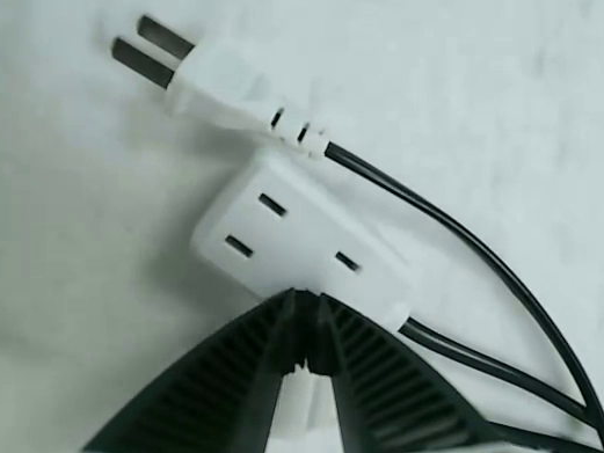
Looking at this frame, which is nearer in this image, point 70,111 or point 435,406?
point 435,406

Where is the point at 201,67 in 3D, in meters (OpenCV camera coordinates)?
(-0.023, -0.036, 0.122)

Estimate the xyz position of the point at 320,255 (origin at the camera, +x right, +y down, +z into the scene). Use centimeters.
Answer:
(0.5, 0.8, 13.8)

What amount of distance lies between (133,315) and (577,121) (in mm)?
146

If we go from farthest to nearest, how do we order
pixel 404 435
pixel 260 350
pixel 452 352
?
pixel 452 352, pixel 260 350, pixel 404 435

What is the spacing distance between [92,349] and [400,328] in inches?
3.30

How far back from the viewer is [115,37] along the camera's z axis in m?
0.139

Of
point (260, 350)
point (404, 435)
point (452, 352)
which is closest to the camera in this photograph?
point (404, 435)

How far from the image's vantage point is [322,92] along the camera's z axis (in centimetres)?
14.8

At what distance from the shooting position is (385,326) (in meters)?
0.144

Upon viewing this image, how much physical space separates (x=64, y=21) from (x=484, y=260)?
13.2 centimetres

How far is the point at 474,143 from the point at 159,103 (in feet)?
0.301

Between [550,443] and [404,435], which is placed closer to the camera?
[404,435]

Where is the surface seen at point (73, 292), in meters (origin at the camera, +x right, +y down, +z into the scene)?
(-0.057, 0.017, 0.135)

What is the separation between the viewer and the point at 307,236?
0.447ft

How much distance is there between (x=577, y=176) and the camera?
0.541 feet

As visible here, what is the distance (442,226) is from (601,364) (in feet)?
0.242

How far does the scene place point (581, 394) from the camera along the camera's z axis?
6.46 inches

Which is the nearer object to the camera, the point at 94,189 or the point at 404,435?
the point at 404,435

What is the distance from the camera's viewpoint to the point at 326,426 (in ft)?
0.478

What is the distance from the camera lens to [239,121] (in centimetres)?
12.9

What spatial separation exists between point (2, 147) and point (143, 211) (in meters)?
0.036

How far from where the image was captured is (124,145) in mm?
137
